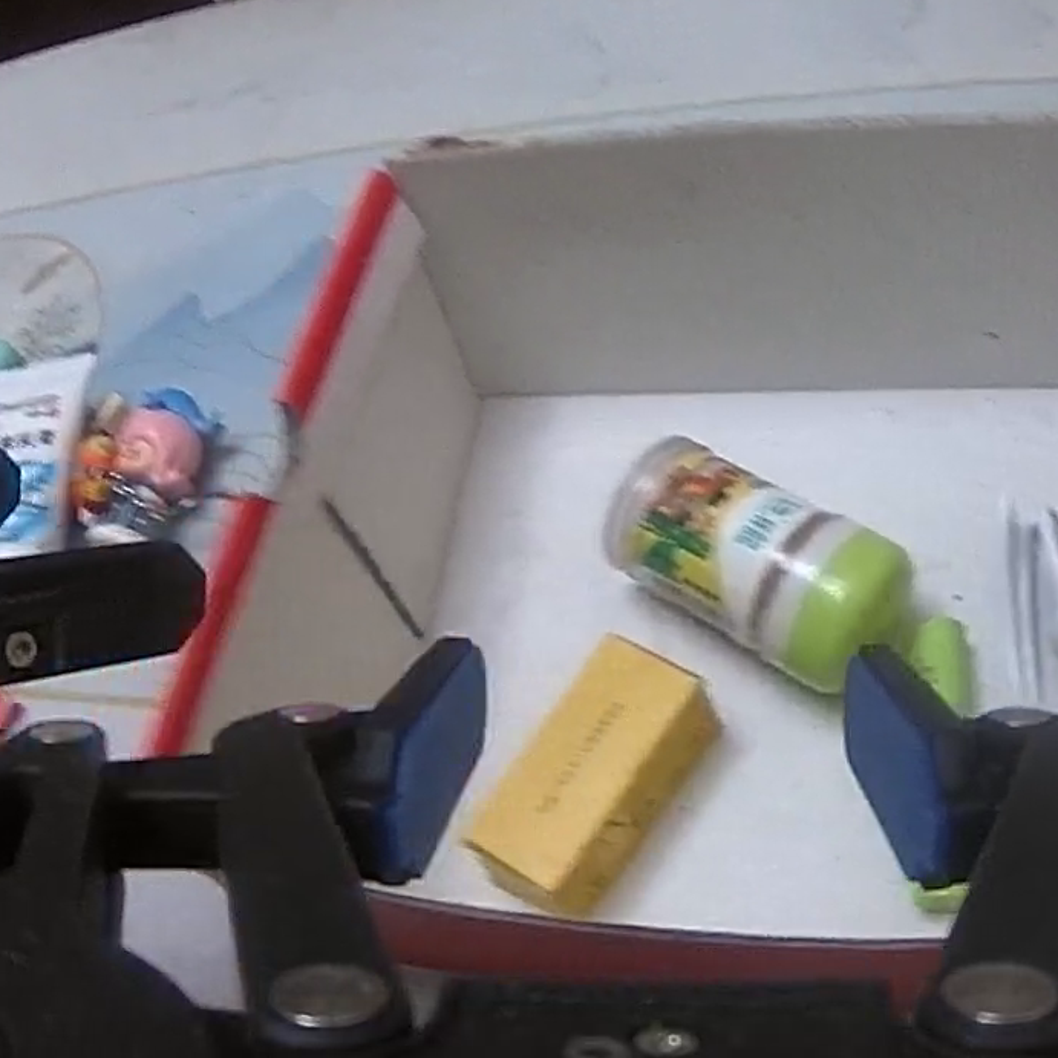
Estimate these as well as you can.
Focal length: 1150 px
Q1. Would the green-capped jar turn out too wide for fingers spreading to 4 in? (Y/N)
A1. N

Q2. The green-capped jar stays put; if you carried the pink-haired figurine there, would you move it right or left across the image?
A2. right

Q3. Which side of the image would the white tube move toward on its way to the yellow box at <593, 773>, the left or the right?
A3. right

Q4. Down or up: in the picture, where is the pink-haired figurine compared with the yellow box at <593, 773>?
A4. up

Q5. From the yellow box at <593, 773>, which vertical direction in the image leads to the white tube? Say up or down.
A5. up

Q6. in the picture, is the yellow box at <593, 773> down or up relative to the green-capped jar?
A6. down

